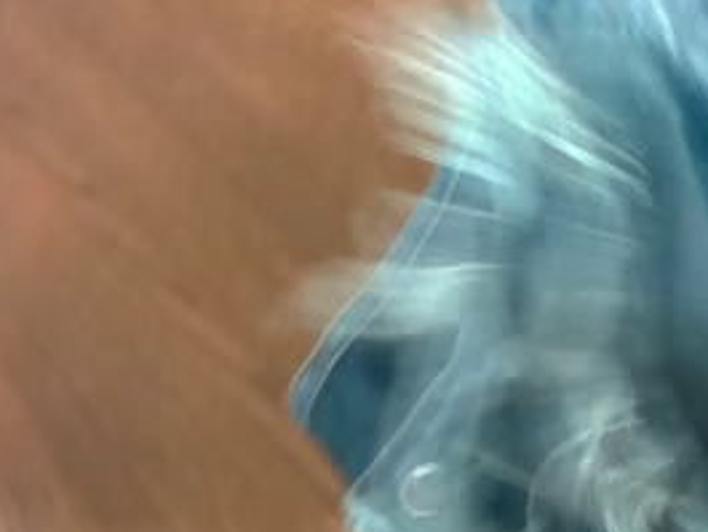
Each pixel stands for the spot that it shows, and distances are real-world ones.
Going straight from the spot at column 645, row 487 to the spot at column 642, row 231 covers 72 mm.
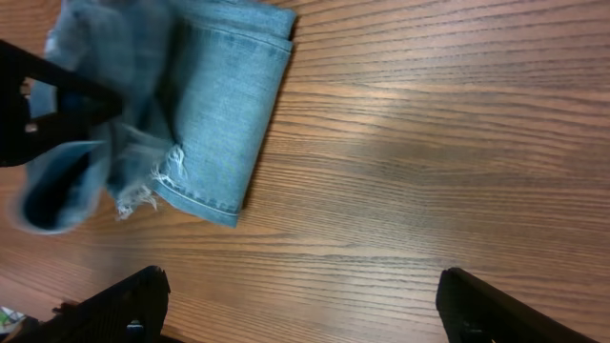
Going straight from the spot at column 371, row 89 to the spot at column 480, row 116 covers 96 mm.
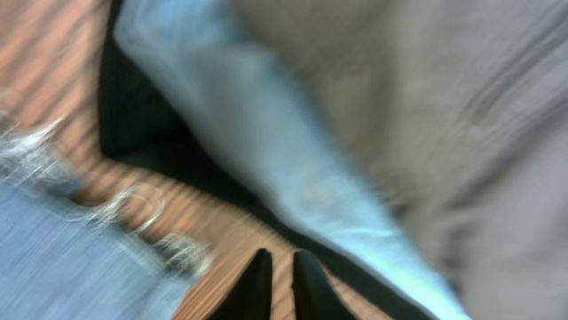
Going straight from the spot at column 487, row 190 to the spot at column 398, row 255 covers 62 mm.
